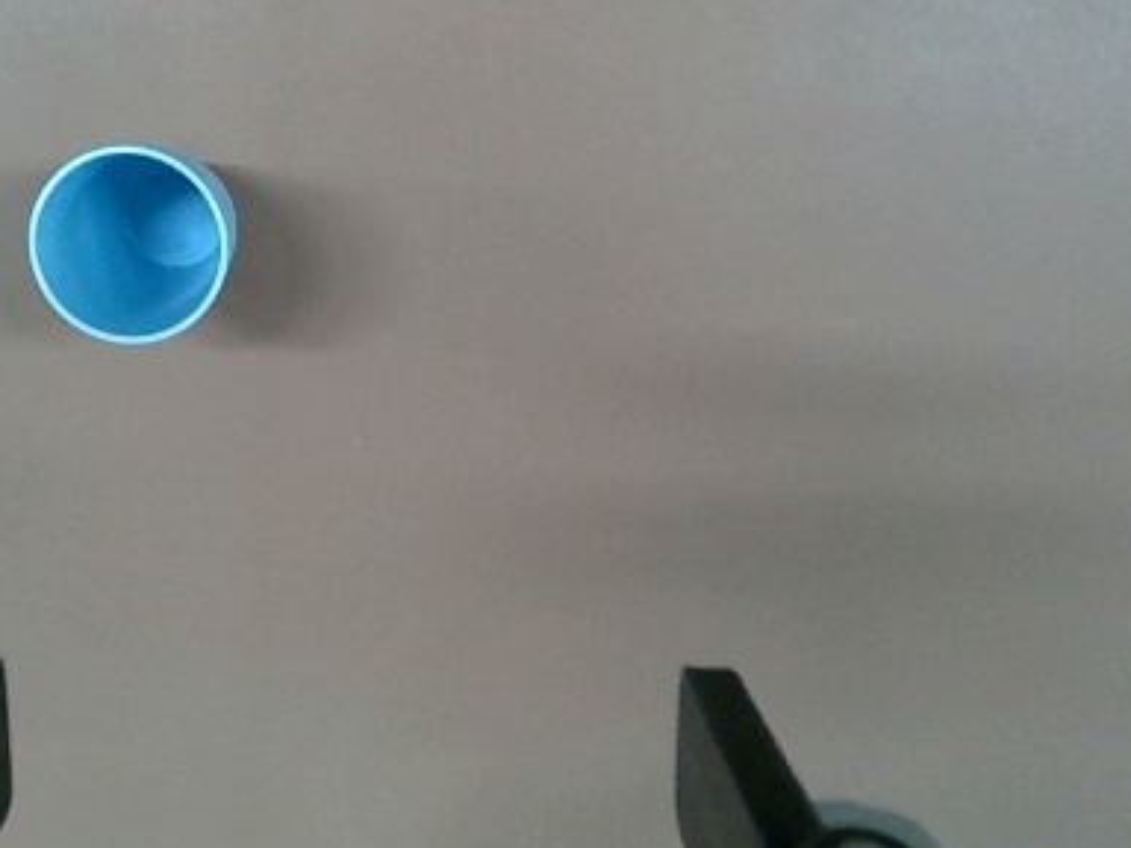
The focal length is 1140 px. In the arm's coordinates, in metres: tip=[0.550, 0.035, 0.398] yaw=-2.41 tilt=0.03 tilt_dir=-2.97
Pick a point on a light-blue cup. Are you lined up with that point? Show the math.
Light-blue cup: at (136, 225)
Spot straight below the gripper: (375, 289)
Gap right in the picture ~ -0.114 m
Gap up in the picture ~ 0.034 m
Picture right, in the arm's axes = (cos(yaw), sin(yaw)) = (cos(-2.41), sin(-2.41)) = (-0.744, -0.668)
Picture up, in the arm's axes = (-sin(yaw), cos(yaw)) = (0.668, -0.744)
Move = gap right * picture right + gap up * picture up = -0.114 * (-0.744, -0.668) + 0.034 * (0.668, -0.744) = (0.108, 0.051) m
Goal = tip + move = (0.550, 0.035) + (0.108, 0.051) = (0.658, 0.086) m
Distance to move = sqrt(0.108**2 + 0.051**2) = 0.119 m
Lined up (within 0.02 m)? 0.119 >= 0.02, so no
